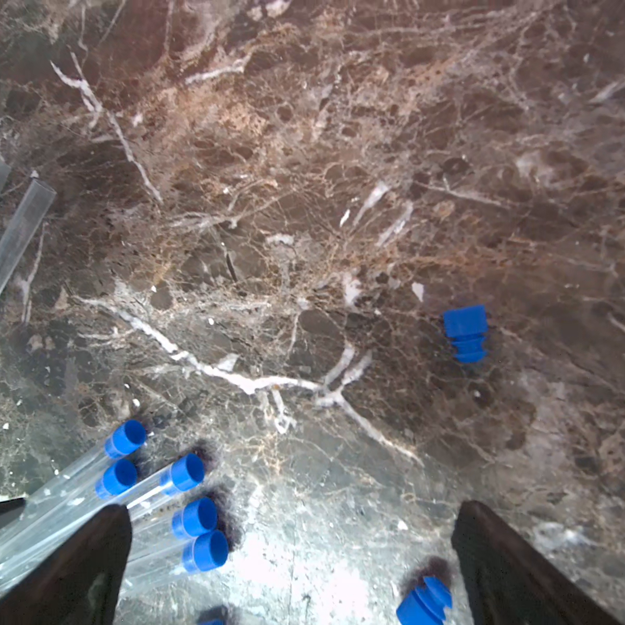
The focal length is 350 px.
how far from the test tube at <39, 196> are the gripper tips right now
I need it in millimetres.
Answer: roughly 283mm
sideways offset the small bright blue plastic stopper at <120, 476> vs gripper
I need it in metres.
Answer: 0.094m to the left
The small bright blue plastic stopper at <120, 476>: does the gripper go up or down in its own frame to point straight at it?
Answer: down
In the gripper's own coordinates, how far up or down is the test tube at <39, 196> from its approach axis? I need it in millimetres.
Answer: 49mm up
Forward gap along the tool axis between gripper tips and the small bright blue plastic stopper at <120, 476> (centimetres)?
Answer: roughly 7.6cm
